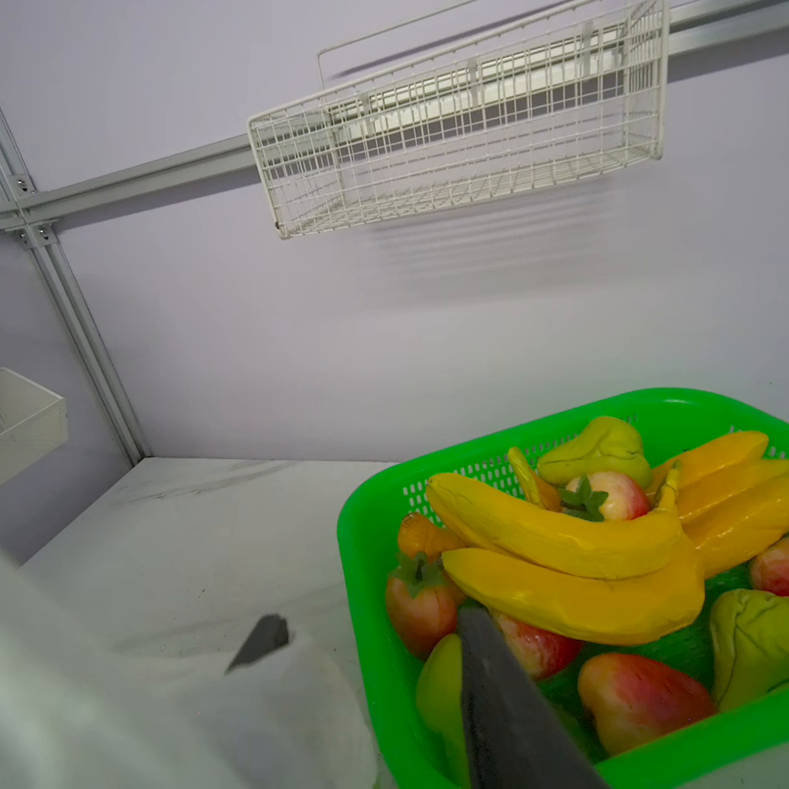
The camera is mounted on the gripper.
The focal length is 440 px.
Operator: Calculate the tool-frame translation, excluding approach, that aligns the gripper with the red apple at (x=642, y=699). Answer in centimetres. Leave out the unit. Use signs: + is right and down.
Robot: 16.1, 18.3
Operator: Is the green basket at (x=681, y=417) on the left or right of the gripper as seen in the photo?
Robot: right
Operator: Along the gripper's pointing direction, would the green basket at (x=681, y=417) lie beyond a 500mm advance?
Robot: No.
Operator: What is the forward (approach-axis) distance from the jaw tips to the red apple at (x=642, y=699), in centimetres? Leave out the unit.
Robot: 8.8
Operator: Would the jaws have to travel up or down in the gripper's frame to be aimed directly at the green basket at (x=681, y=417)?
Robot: down
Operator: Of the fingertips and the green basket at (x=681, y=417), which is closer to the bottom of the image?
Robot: The fingertips.
